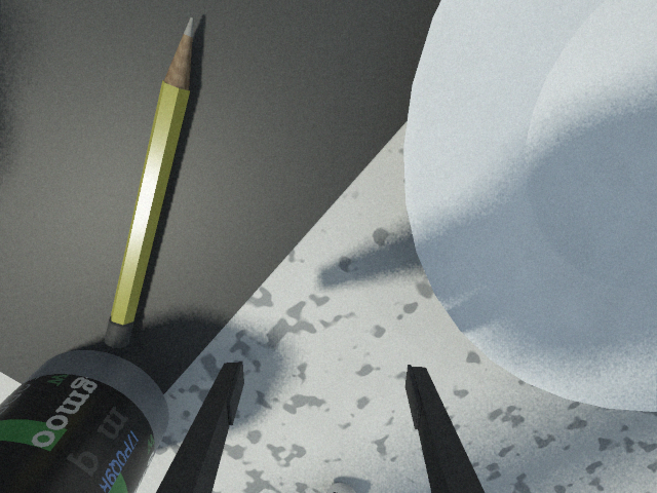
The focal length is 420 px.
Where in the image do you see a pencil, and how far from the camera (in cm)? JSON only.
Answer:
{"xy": [151, 191], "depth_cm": 13.5}

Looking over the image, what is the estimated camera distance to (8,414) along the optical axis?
0.14 metres

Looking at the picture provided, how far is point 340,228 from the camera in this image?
0.15 metres

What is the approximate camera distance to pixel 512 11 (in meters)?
0.11

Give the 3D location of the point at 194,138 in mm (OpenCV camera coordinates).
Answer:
(-44, -35, 136)

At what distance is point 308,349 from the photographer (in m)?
0.17

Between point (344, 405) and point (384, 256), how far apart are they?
0.07 metres

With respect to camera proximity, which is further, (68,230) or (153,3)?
(68,230)

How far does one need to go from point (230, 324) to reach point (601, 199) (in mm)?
138

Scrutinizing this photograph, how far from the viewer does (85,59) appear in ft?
0.42

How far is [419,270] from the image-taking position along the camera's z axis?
6.01 inches

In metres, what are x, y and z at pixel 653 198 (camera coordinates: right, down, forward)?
(0.106, -0.016, 0.136)

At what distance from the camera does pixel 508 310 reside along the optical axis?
14.1 centimetres

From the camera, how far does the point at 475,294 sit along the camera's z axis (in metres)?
0.14

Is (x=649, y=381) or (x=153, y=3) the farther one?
(x=649, y=381)

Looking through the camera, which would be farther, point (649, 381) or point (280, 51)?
point (649, 381)

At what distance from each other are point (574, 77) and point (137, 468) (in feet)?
0.64

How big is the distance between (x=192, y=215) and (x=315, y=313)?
0.06 m
